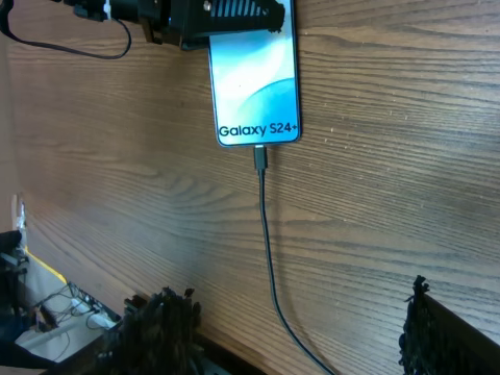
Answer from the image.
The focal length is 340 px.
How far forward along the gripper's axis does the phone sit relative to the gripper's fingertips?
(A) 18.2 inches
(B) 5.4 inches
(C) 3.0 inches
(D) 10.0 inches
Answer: D
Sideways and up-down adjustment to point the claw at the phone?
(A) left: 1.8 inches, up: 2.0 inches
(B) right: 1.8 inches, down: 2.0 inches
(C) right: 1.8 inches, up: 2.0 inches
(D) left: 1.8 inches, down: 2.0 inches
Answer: A
